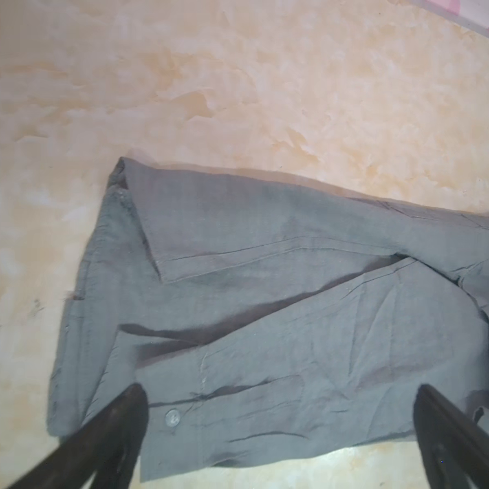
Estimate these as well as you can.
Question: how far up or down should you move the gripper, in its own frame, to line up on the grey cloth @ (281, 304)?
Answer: For the arm to point straight at the grey cloth @ (281, 304), its up/down shift in the gripper frame is 9.3 centimeters down.

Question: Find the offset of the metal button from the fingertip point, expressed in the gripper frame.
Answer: 8.7 centimeters to the left, 13.8 centimeters down and 8.6 centimeters forward, relative to the hand.

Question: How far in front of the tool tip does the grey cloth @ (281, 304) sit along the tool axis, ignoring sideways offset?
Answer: Approximately 16.9 centimeters.

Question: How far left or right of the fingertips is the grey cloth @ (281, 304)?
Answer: Estimate: 0.6 centimeters to the right.

